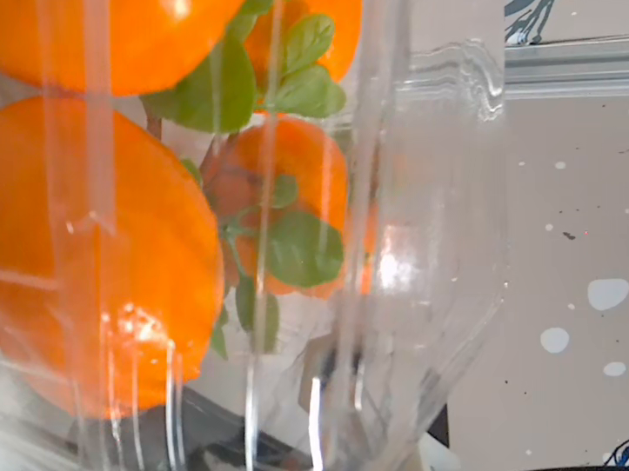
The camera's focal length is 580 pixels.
Please report the distance between the lens and point [580, 66]. Answer in cm. Reply in plain English.
Answer:
I'd estimate 74.8 centimetres.
Camera distance of point [607, 427] (cm)? Reply in plain English.
Answer:
64.2 centimetres from the camera.
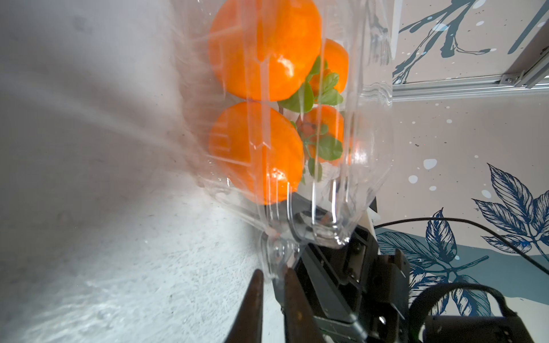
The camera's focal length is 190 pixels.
Please report the distance between the lens and point [230, 268]. Answer in cm. Reply in plain English.
Answer:
I'd estimate 16.6 centimetres.
Camera distance of point [502, 269] (cm)? Reply in plain English.
Answer:
45.5 centimetres from the camera.
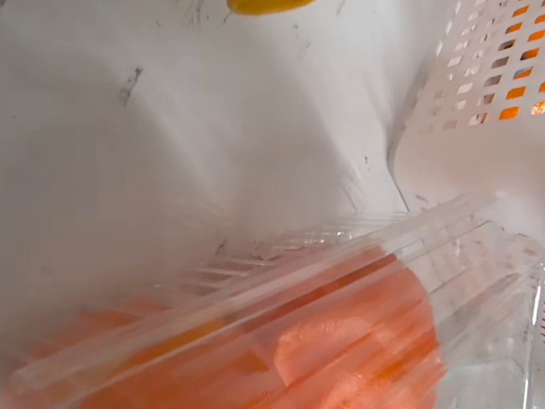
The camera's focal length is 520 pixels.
Please report the distance between the lens and point [68, 111]. Answer in cm. Reply in plain English.
Answer:
I'd estimate 14.2 centimetres.
Camera distance of point [55, 76] (cm)? Reply in plain English.
Answer:
13.9 centimetres from the camera.
